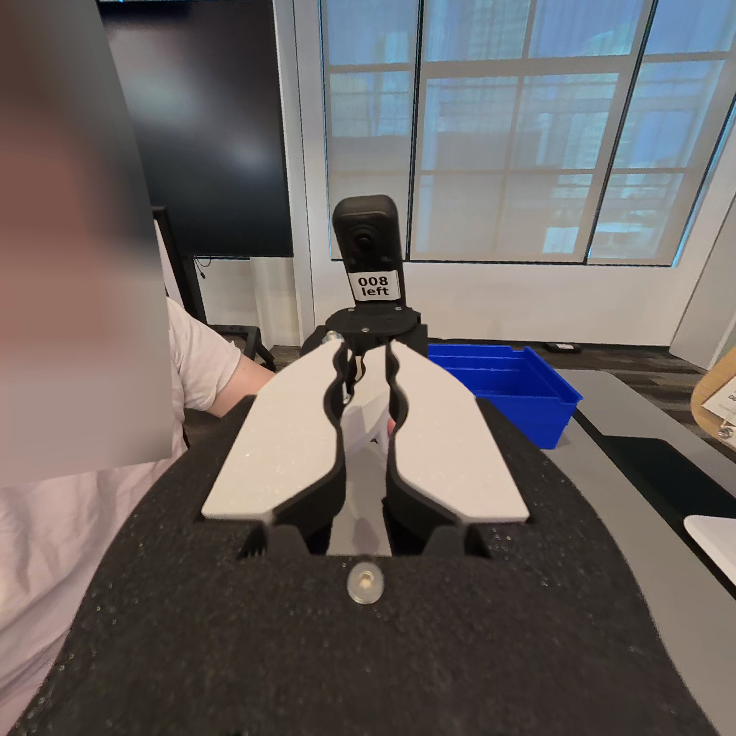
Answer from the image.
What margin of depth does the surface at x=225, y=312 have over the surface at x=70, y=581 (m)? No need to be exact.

2.8

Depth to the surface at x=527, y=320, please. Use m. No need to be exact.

2.9

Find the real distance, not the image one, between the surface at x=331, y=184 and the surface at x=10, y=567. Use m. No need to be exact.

2.9

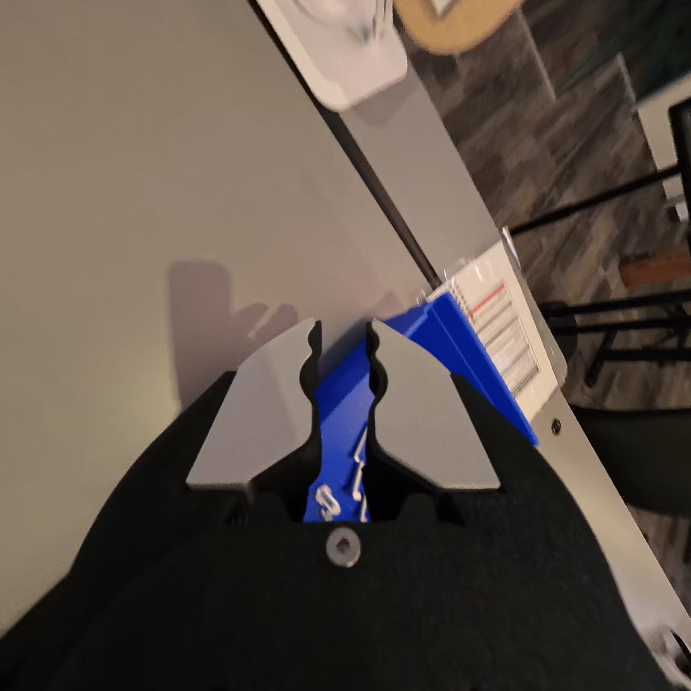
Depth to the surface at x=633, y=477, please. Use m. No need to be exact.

0.9

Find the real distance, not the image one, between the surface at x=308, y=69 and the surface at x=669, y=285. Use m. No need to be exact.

4.0

